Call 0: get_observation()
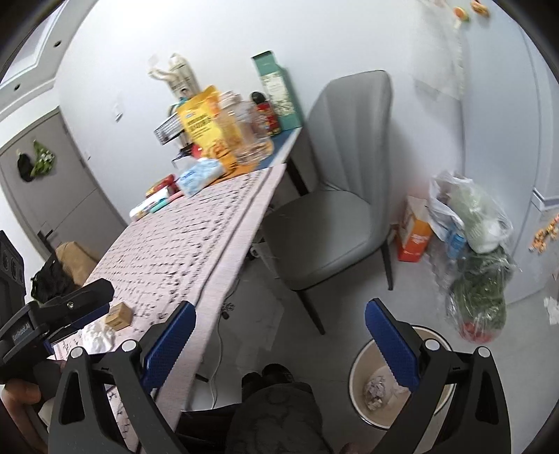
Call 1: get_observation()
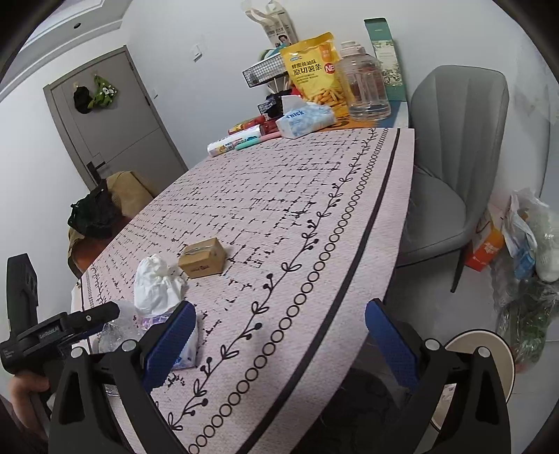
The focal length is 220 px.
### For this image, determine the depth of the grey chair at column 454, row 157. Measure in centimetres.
52.4 cm.

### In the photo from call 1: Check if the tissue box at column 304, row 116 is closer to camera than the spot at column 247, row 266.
No.

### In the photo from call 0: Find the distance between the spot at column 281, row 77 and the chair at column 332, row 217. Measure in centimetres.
58.0 cm.

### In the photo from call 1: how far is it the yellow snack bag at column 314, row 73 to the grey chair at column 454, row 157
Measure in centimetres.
55.5 cm.

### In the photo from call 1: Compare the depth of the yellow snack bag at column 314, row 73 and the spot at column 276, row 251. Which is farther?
The yellow snack bag at column 314, row 73.

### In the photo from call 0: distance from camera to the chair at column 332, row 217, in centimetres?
75.4 cm.

